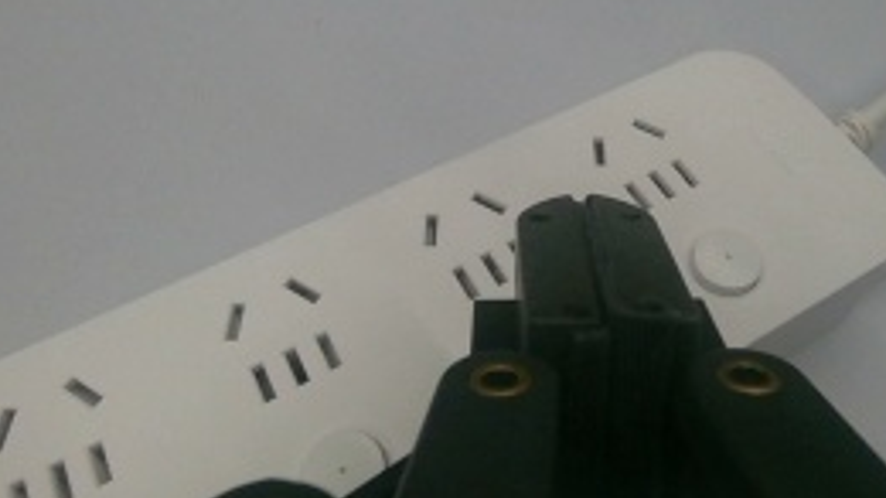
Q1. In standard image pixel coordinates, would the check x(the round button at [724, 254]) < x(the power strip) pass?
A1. no

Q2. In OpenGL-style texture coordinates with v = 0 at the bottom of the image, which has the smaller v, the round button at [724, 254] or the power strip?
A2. the power strip

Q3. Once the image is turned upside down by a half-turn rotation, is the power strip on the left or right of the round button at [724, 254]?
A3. right

